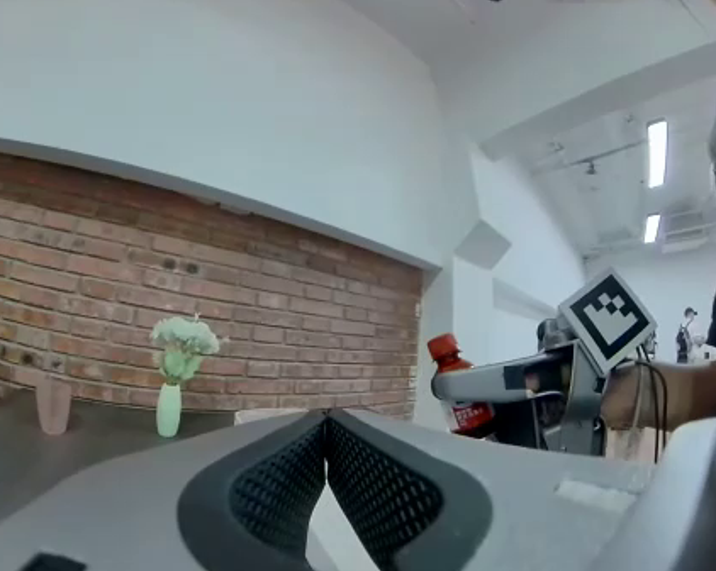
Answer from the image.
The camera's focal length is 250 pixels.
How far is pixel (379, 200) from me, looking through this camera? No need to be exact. Looks like 106 cm.
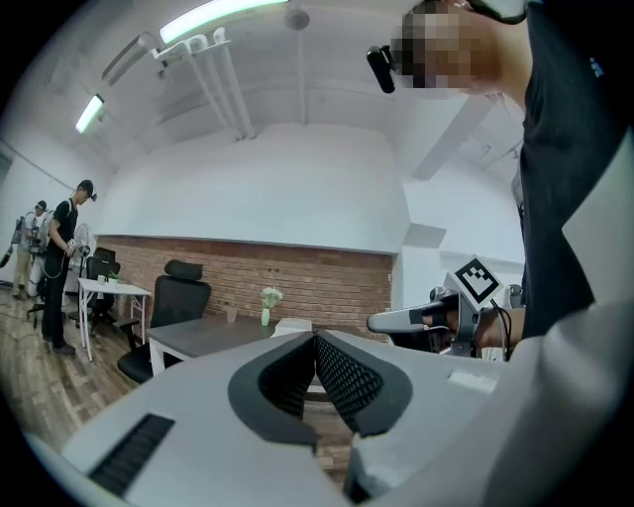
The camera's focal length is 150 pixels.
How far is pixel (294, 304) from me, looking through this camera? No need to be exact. Looks like 130 cm.
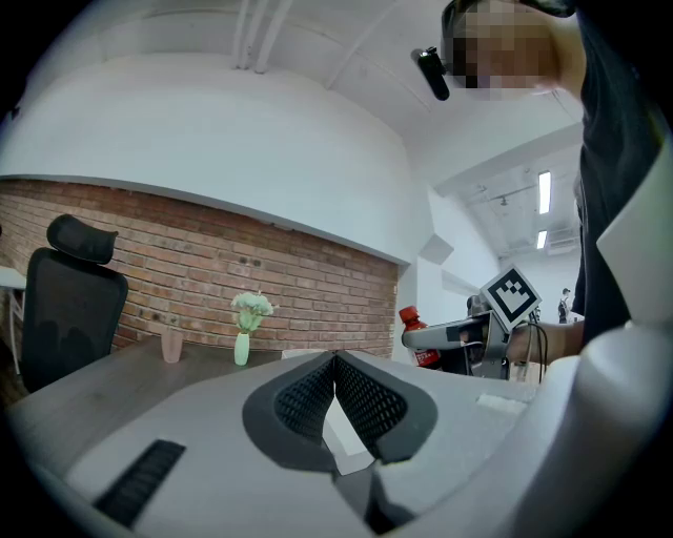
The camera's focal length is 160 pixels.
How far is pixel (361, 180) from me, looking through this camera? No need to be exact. Looks like 108 cm.
